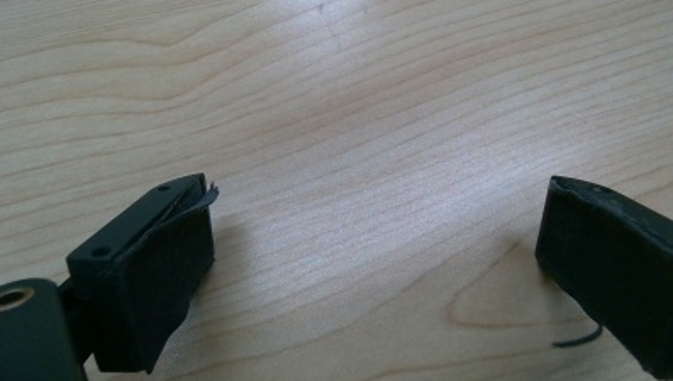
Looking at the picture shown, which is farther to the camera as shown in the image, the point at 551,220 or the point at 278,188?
the point at 278,188

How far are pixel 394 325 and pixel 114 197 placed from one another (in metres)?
0.088

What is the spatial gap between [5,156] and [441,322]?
141 millimetres

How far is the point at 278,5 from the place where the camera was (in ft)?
0.468

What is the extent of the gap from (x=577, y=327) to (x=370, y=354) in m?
0.052

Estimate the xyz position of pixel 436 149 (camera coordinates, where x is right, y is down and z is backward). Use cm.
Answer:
(3.1, -1.3, -11.4)

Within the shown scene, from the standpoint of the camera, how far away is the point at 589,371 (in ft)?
0.286

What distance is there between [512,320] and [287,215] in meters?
0.065

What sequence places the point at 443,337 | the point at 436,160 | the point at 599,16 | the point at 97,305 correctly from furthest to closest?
1. the point at 599,16
2. the point at 436,160
3. the point at 443,337
4. the point at 97,305

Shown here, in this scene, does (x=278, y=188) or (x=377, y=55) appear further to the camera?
(x=377, y=55)

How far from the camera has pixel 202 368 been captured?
8.9 centimetres

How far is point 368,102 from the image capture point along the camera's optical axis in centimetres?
12.2

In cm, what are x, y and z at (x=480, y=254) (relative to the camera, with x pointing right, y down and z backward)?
(3.9, 1.7, -10.0)

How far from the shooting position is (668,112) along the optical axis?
119mm

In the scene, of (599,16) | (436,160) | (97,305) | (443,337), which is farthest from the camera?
(599,16)

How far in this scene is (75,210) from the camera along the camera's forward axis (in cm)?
10.8

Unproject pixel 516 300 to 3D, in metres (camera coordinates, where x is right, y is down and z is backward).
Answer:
(0.046, 0.028, -0.095)

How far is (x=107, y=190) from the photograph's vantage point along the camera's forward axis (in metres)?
0.110

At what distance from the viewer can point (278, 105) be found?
12.2 cm

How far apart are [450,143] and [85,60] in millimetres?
132

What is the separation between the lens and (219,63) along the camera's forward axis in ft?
0.429

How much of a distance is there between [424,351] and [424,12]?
119mm

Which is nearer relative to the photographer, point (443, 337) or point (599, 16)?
point (443, 337)
